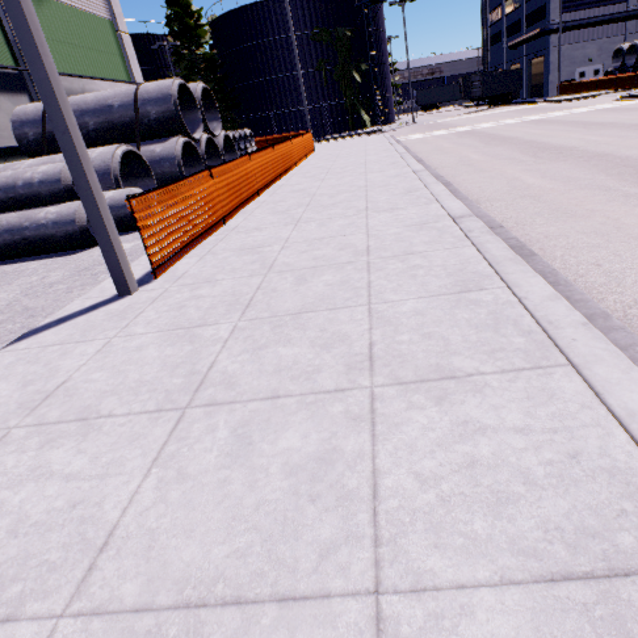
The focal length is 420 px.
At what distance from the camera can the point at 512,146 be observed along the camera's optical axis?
44.6 feet

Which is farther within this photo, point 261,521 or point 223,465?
point 223,465

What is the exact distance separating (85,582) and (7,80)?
19036 mm

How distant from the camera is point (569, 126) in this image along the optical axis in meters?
16.2

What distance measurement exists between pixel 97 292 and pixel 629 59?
4650 centimetres

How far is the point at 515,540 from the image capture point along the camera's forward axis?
1.68 m

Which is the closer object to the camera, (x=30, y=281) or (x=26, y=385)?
(x=26, y=385)

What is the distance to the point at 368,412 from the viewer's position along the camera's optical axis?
253 cm

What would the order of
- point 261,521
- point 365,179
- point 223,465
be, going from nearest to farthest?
point 261,521 → point 223,465 → point 365,179

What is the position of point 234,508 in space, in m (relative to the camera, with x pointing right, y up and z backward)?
(-0.39, -0.89, -2.13)

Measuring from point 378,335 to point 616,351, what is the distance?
1599 mm

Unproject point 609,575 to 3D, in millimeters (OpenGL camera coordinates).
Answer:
(1033, -902, -1494)

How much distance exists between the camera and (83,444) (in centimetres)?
284

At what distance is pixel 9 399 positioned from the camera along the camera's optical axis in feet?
11.7

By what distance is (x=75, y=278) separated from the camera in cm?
716

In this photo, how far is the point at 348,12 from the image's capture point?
36.6 metres

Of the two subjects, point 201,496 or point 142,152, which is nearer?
point 201,496

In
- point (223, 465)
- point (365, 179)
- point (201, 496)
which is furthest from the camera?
point (365, 179)

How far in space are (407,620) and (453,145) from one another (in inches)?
724

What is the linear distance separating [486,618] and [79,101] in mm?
16809

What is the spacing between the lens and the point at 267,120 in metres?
40.6

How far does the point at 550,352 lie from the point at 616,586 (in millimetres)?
1484

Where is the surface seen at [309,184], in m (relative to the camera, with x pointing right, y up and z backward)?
(-0.26, 3.80, -11.51)
